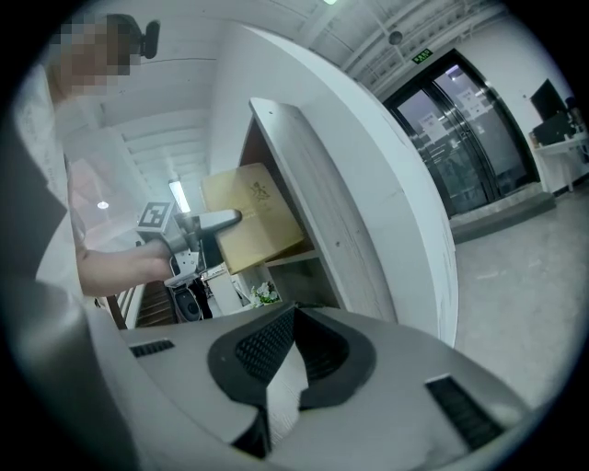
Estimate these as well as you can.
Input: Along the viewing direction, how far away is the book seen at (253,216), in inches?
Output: 10.9 in
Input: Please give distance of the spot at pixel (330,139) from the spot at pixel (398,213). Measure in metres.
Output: 0.205 m
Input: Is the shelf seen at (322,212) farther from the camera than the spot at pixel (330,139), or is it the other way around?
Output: the spot at pixel (330,139)
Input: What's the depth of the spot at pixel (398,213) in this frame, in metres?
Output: 0.210 m
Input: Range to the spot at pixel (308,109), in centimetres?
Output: 27.2 cm
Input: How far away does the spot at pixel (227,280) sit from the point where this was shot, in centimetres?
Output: 184.1 cm
